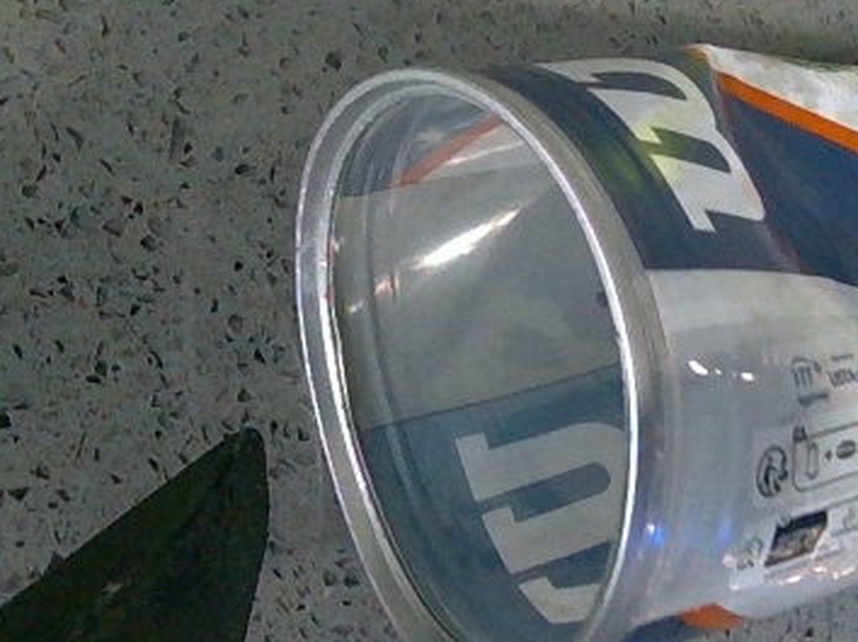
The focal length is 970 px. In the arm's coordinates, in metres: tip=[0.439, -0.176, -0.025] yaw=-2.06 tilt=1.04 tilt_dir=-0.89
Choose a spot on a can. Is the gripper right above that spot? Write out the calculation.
Can: pixel (689, 340)
Where the gripper would land: (650, 474)
Offset right in the picture ≈ 0.002 m
Offset up in the picture ≈ 0.015 m
Picture right, in the arm's axes = (cos(yaw), sin(yaw)) = (cos(-2.06), sin(-2.06)) = (-0.470, -0.883)
Picture up, in the arm's axes = (-sin(yaw), cos(yaw)) = (0.883, -0.470)
Move = offset right · picture right + offset up · picture up = 0.002 · (-0.470, -0.883) + 0.015 · (0.883, -0.470) = (0.012, -0.009) m
New position = tip + move = (0.439, -0.176) + (0.012, -0.009) = (0.451, -0.185) m
Distance to move = √(0.012² + (-0.009)²) = 0.015 m
Lined up (within 0.02 m)? 0.015 < 0.02, so yes
